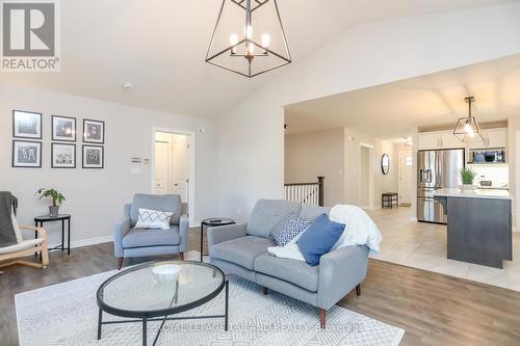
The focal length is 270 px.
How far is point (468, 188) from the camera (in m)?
4.066
